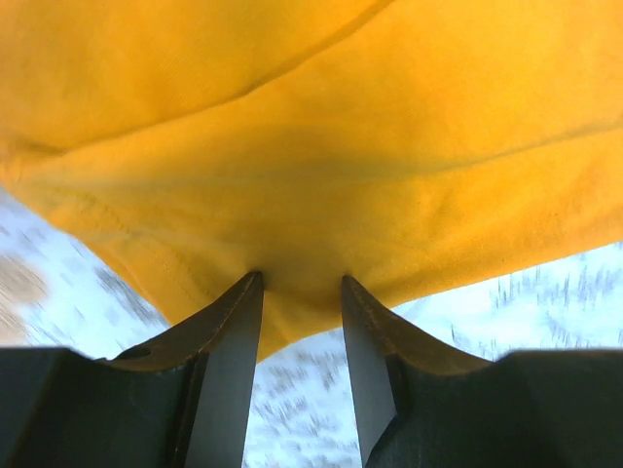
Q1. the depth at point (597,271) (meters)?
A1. 0.137 metres

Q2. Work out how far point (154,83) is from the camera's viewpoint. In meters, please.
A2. 0.115 metres

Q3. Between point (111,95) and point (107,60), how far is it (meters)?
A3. 0.010 metres

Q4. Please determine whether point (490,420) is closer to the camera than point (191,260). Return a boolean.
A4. true

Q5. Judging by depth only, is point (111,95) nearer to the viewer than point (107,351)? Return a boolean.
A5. true

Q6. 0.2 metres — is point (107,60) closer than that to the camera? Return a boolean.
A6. true

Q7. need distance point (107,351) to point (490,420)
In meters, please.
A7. 0.201 metres

